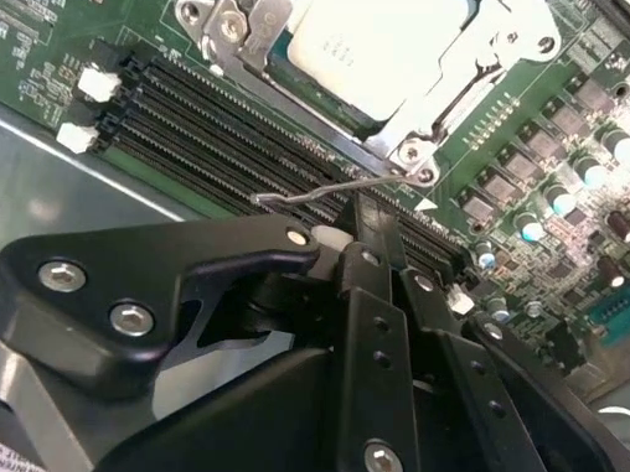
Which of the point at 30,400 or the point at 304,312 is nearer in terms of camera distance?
the point at 30,400

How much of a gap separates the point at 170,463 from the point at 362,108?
12.6 centimetres

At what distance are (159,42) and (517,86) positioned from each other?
0.12 meters

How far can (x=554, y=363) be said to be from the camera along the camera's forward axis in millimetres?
216

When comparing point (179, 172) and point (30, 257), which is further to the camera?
point (179, 172)

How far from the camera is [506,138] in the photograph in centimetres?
17.1

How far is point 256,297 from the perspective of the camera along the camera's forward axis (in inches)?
4.21

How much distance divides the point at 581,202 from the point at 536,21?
73 mm

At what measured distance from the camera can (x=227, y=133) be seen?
0.17 metres

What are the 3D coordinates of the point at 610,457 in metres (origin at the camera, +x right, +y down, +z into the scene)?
(0.053, 0.040, 0.085)

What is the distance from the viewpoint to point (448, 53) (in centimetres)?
14.9

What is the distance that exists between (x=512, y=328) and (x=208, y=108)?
6.42 inches

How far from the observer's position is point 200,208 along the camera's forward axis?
191 millimetres

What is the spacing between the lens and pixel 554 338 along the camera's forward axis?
0.22m

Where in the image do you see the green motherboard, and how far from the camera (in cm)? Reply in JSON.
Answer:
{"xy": [558, 103], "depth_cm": 16.0}

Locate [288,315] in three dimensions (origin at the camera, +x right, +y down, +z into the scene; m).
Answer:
(-0.006, 0.018, 0.111)

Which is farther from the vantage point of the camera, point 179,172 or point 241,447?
point 179,172

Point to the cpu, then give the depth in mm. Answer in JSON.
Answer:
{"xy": [377, 27], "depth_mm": 145}

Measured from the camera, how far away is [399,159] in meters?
0.17
